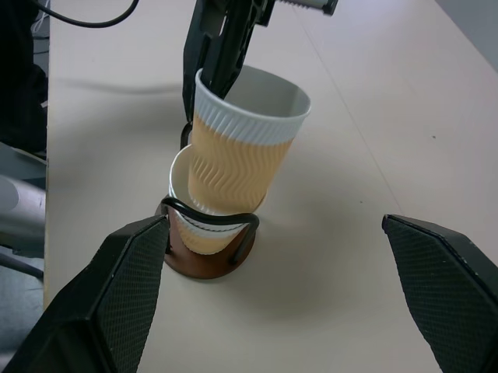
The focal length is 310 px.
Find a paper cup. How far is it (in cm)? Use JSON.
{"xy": [244, 132], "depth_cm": 15.5}
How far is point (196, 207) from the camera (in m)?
0.22
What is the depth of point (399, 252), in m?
0.10
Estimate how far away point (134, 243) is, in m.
0.07
